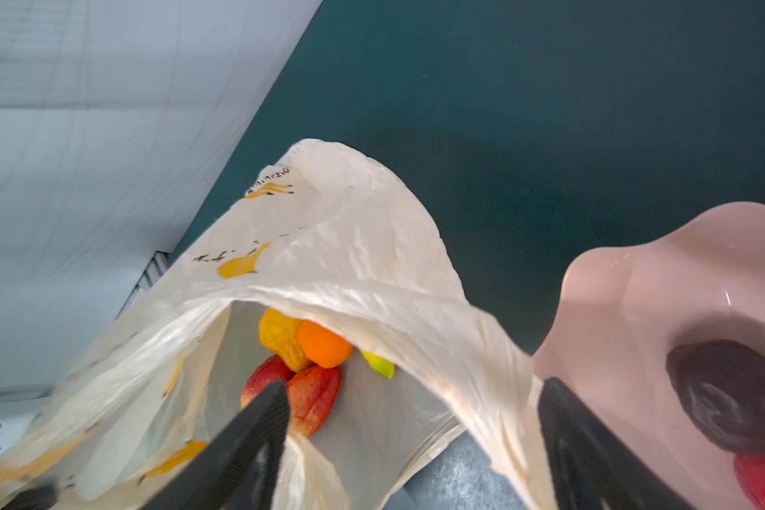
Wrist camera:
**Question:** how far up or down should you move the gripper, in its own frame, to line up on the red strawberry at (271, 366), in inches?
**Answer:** Go 9.1 in down.

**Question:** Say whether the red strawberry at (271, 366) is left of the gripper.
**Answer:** yes

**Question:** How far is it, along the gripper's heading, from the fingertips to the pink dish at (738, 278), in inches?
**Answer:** It's 4.6 in.

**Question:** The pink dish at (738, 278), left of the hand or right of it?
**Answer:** Hmm, right.

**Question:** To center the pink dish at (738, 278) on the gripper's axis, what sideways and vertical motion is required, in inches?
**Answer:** Shift 9.0 in right and 1.6 in down.

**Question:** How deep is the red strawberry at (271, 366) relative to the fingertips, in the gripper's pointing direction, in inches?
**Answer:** Looks like 8.2 in.

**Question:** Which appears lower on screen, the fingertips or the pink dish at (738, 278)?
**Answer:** In the photo, the fingertips appear lower than the pink dish at (738, 278).

